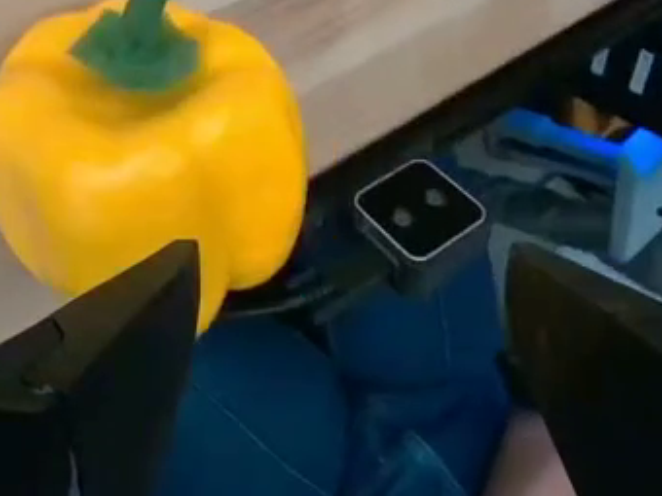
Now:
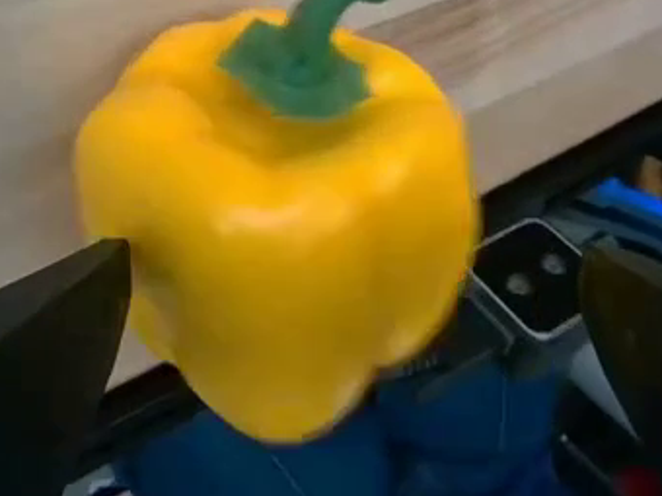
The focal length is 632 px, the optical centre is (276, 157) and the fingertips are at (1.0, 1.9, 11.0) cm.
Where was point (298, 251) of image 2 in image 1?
[140, 198]
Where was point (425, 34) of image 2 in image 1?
[290, 5]
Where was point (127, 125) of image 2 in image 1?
[1, 108]
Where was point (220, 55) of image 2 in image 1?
[73, 44]
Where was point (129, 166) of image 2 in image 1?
[5, 141]
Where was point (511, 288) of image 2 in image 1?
[395, 221]
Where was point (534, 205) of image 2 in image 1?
[425, 147]
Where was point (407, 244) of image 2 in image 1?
[240, 183]
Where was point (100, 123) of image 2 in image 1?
out of view
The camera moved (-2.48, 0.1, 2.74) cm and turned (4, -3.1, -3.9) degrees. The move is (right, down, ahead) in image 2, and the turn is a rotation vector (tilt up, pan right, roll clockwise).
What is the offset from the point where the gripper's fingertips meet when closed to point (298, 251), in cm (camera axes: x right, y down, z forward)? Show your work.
In image 1: (140, 198)
Lens distortion: small
Without the rotation = (140, 198) rotated by (-4, 3.1, 3.9) degrees = (171, 234)
Shift in x = 171 - 298 = -127 px
Pixels from centre = 171 - 276 = -105 px
Depth = (focal length * move right - pixels from centre * move ahead) / shift = (632 * (-2.48) - (-105) * 2.74) / (-127) = (-1567.36 - (-287.7)) / (-127) = -1279.66 / (-127) = 10.1 cm
Right of the camera = (x - centre x) * depth / focal length = (298 - 276) * 10.1 / 632 = 0.4 cm
Down from the camera = (y - centre y) * depth / focal length = (251 - 157) * 10.1 / 632 = 1.5 cm
From the fingertips = (right, down, depth) - fingertips = (0.4, 1.5, 10.1) - (1.0, 1.9, 11.0) = (-0.6, -0.4, -0.9) cm
Between the fingers? yes
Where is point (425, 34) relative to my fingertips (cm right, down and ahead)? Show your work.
In image 1: (290, 5)
Lens distortion: small
Without the rotation = (290, 5) rotated by (-4, 3.1, 3.9) degrees = (333, 53)
Shift in x = 333 - 425 = -92 px
Pixels from centre = 333 - 276 = 57 px
Depth = (focal length * move right - pixels from centre * move ahead) / shift = (632 * (-2.48) - 57 * 2.74) / (-92) = (-1567.36 - 156.18) / (-92) = -1723.54 / (-92) = 18.7 cm
Right of the camera = (x - centre x) * depth / focal length = (425 - 276) * 18.7 / 632 = 4.4 cm
Down from the camera = (y - centre y) * depth / focal length = (34 - 157) * 18.7 / 632 = -3.6 cm
From the fingertips = (right, down, depth) - fingertips = (4.4, -3.6, 18.7) - (1.0, 1.9, 11.0) = (3.4, -5.5, 7.7) cm
Between the fingers? no
